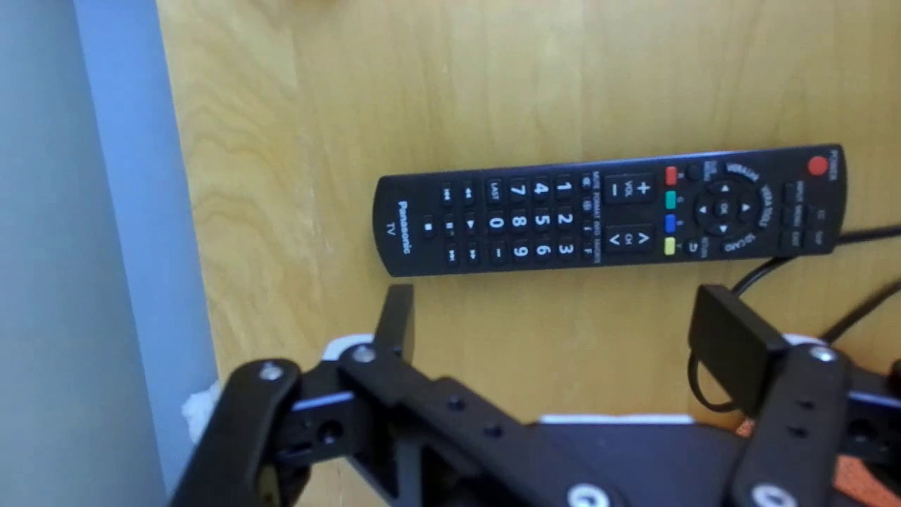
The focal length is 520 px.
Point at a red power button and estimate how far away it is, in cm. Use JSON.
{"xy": [818, 166], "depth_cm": 23.0}
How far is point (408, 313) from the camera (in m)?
0.14
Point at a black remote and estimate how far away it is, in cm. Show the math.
Location: (723, 205)
Endpoints: (374, 230), (845, 197)
Size in pixels = sqrt((845 - 374)^2 + (230 - 197)^2) = 472 px
Real size: about 22.0 cm
Distance from the camera = focal length * real size / size in pixels = 520 * 22.0 / 472 = 24.2 cm
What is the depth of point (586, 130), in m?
0.26
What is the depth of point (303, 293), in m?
0.29
